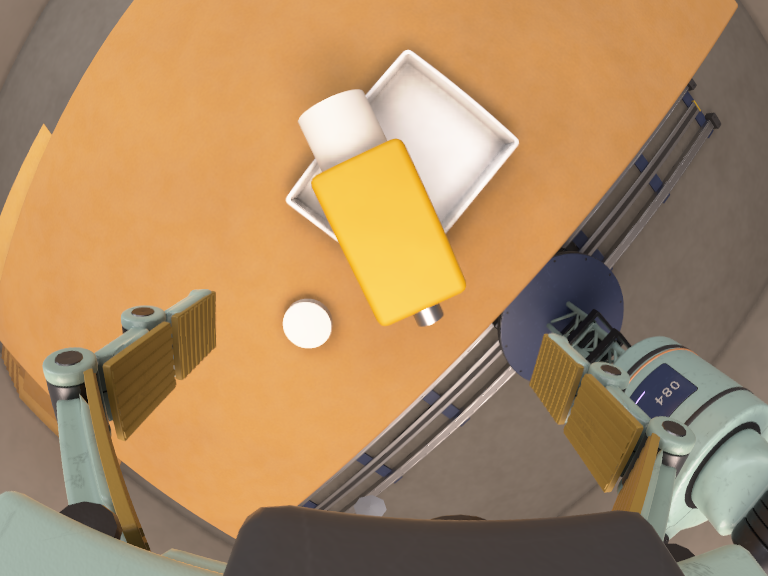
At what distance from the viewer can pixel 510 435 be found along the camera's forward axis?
1.685 metres

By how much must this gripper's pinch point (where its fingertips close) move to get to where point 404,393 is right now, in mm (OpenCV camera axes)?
(44, 183, 565)

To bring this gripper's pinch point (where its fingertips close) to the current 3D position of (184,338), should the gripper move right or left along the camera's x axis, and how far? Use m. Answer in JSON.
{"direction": "left", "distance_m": 0.087}

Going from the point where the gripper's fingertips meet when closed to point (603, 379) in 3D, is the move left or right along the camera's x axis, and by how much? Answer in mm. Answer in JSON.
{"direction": "right", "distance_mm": 100}

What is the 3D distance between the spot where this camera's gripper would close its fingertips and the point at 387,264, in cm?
30.0

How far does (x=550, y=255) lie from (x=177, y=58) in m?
0.802

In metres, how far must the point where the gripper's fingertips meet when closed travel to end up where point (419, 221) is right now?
0.307

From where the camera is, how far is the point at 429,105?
61.6 cm

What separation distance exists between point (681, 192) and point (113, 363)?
6.432 feet

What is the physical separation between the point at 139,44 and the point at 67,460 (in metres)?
0.826

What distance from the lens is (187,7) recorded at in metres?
0.554

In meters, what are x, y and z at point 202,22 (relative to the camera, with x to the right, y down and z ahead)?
(-0.339, -0.497, 0.566)

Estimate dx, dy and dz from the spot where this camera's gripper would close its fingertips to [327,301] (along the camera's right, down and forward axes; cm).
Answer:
(-10.0, -0.4, 51.1)

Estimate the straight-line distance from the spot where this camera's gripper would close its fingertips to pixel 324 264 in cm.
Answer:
50.8

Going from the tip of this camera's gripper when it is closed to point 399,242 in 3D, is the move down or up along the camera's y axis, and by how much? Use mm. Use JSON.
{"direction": "up", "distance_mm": 85}

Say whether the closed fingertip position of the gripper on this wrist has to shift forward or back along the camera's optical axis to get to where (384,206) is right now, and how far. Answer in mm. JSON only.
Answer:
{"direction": "forward", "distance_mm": 277}

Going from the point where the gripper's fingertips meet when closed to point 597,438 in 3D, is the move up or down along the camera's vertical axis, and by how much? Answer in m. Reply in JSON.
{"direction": "down", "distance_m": 0.033}

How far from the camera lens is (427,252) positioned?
0.494 meters

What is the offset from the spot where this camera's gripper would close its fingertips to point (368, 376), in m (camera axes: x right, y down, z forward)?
(-0.028, 0.145, 0.554)

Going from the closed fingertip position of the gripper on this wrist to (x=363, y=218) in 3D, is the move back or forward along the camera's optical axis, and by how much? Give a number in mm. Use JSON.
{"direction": "forward", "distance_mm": 281}
